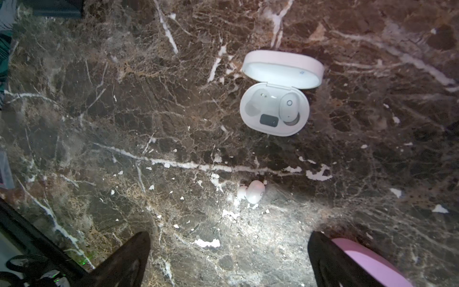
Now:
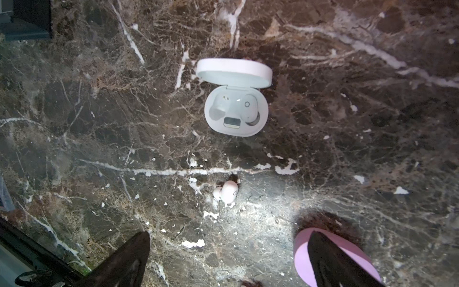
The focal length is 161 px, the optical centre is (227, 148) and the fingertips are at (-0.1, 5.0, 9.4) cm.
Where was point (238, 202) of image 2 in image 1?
[262, 204]
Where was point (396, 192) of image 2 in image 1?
[434, 210]
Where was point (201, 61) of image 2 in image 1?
[251, 52]
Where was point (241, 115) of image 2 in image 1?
[280, 114]
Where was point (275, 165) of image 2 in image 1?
[306, 169]
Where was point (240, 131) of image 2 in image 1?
[276, 130]
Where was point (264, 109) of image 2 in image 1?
[305, 110]
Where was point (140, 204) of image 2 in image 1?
[154, 196]
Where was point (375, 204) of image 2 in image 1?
[411, 221]
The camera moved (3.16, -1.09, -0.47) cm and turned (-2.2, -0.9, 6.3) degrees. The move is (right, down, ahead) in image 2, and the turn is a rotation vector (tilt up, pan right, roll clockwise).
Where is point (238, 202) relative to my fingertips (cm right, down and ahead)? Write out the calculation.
Same point in image 1: (262, 204)
Lens distortion: small
With the camera's turn undone = (262, 204) rotated by (2.2, 0.9, -6.3) degrees = (270, 193)
Disparity in x = 270 - 238 = 32 px
Pixels from centre = 270 - 227 = 43 px
Depth = (focal length * move right - pixels from centre * move ahead) / disparity = (161 * 3.16 - 43 * (-0.47)) / 32 = (508.76 - (-20.21)) / 32 = 528.97 / 32 = 16.5 cm
Right of the camera ≈ 1.1 cm
Down from the camera ≈ 5.1 cm
Offset = (right, down, depth) - fingertips = (1.1, 5.1, 16.5) - (-0.1, 5.0, 9.4) = (1.2, 0.1, 7.1) cm
Would closing now pinch that exact spot? no
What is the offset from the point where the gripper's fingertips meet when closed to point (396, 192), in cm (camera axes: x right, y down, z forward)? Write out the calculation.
Same point in image 1: (434, 210)
Lens distortion: small
With the camera's turn undone = (434, 210) rotated by (2.2, 0.9, -6.3) degrees = (444, 181)
Disparity in x = 444 - 396 = 48 px
Pixels from centre = 444 - 227 = 217 px
Depth = (focal length * move right - pixels from centre * move ahead) / disparity = (161 * 3.16 - 217 * (-0.47)) / 48 = (508.76 - (-101.99)) / 48 = 610.75 / 48 = 12.7 cm
Right of the camera ≈ 13.3 cm
Down from the camera ≈ 3.2 cm
Offset = (right, down, depth) - fingertips = (13.3, 3.2, 12.7) - (-0.1, 5.0, 9.4) = (13.4, -1.8, 3.3) cm
Would closing now pinch that exact spot? no
